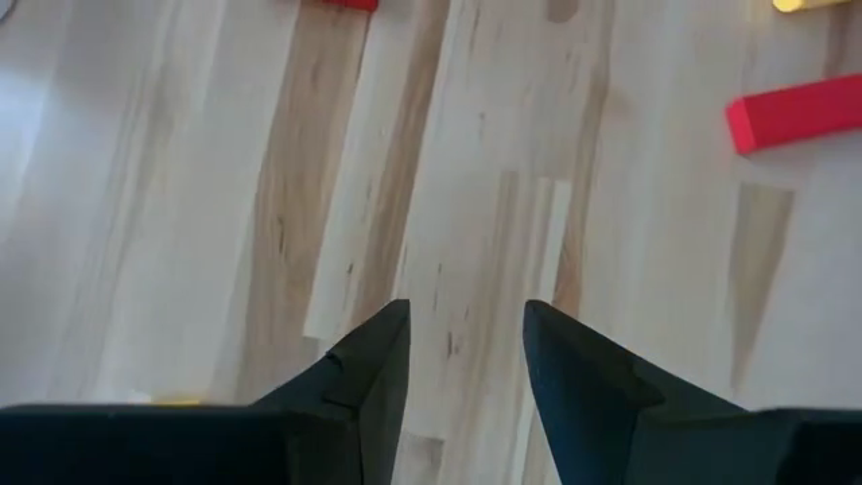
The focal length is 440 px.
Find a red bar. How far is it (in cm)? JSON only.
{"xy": [812, 109], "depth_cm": 23.2}
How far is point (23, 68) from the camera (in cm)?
25.7
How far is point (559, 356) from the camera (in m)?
0.084
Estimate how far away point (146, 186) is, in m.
0.249
